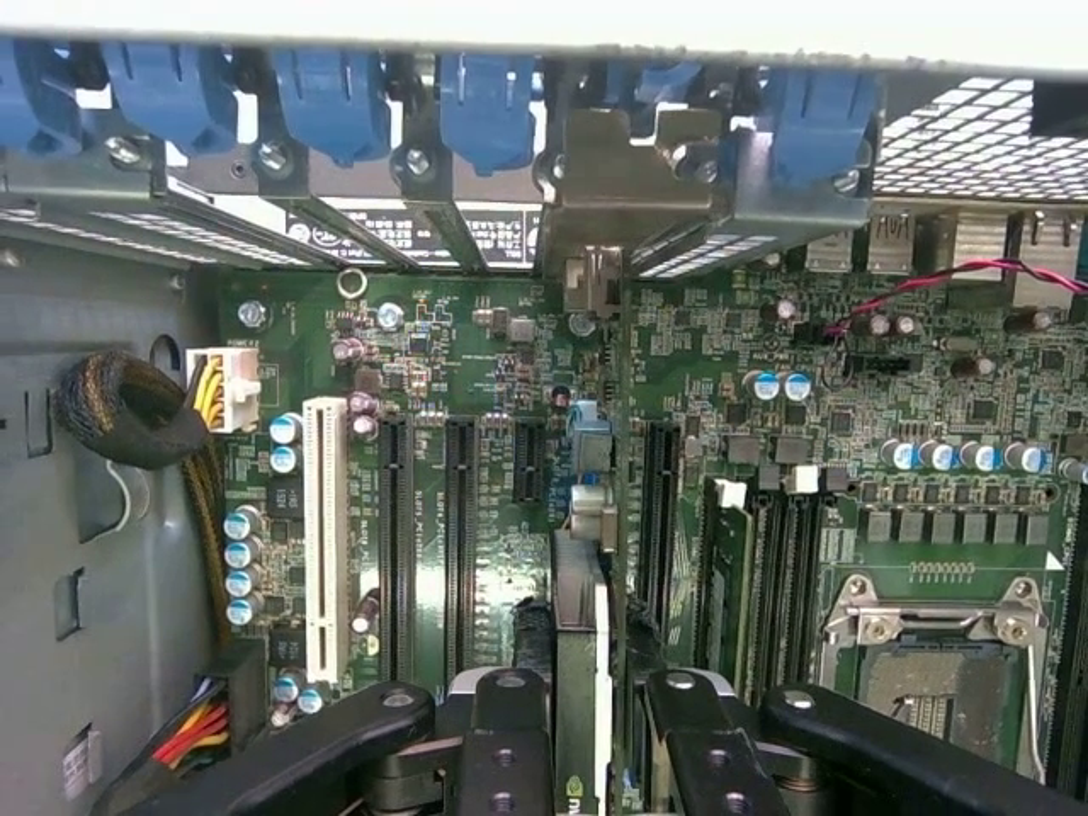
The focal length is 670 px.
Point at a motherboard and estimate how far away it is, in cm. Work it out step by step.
Location: (840, 483)
Edge pixels: (226, 490), (1075, 529)
Span in pixels = √((1075 - 226)² + (529 - 490)²) = 850 px
Real span ≈ 27.4 cm
Distance = focal length × real span / span in pixels = 670 × 27.4 / 850 = 21.6 cm
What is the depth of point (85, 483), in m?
0.155
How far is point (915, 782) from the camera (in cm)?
8.3
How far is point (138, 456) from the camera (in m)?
0.148
